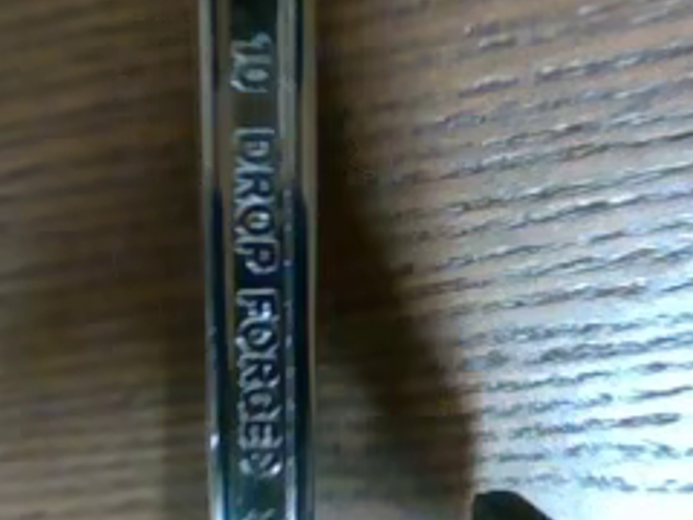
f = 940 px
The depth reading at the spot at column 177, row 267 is 94 mm.
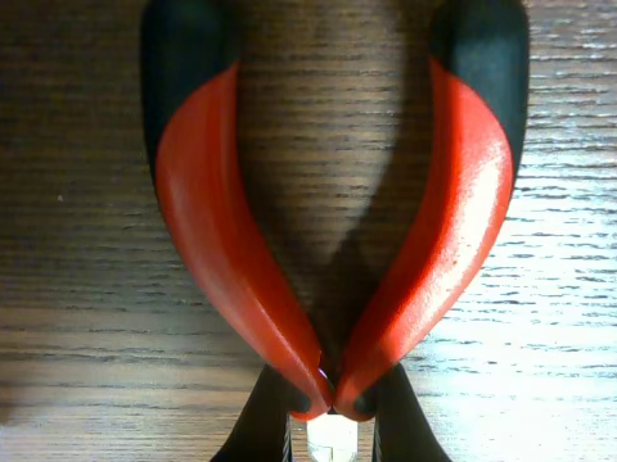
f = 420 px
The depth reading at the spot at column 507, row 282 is 82 mm.
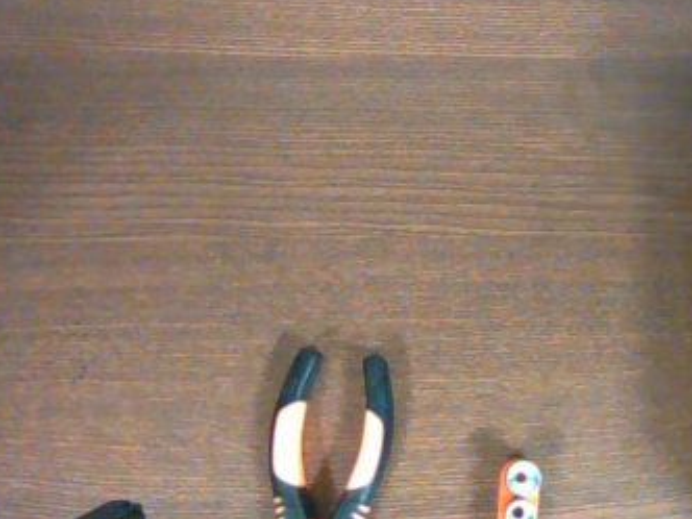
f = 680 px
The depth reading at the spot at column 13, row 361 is 363 mm.
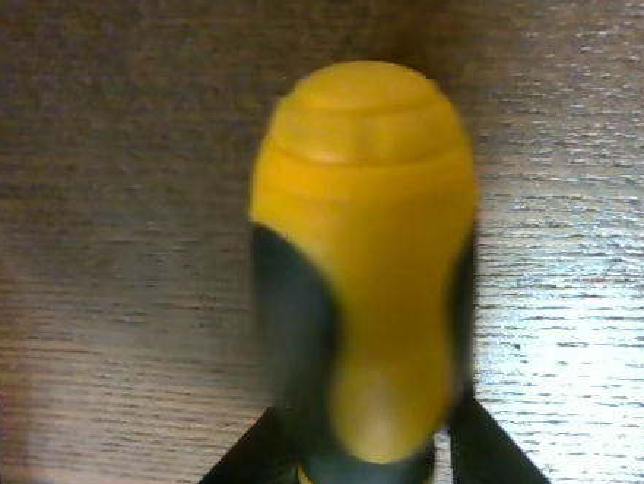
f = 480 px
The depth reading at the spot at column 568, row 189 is 69 mm.
